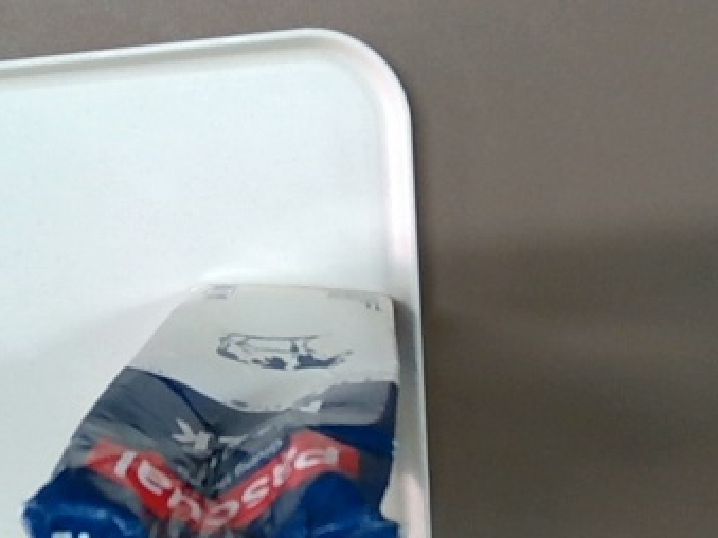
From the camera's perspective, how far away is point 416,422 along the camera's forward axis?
0.305 meters

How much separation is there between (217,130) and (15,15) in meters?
0.085

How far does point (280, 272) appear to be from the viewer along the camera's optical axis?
11.78 inches

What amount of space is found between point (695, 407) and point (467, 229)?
0.106 meters

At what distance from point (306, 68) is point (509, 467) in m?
0.165

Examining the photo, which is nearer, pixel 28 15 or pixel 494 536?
pixel 28 15

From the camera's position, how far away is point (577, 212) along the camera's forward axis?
29.7cm

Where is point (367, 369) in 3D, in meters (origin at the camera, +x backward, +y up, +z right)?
(-0.202, -0.025, 0.002)

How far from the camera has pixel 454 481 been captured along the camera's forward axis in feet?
1.039

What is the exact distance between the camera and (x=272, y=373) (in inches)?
7.57

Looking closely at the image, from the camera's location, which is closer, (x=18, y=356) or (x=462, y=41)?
(x=462, y=41)

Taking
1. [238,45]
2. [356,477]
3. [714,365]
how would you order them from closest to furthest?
[356,477] < [238,45] < [714,365]

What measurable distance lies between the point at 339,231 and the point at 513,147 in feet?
0.221

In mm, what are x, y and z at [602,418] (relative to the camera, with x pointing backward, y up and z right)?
(-310, -56, 89)

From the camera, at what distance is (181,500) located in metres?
0.126

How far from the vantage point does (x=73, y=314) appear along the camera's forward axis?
30.5cm

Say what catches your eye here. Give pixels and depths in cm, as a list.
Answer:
- milk (236, 471): 13.8 cm
- tray (24, 367): 31.0 cm

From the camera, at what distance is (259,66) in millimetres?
287
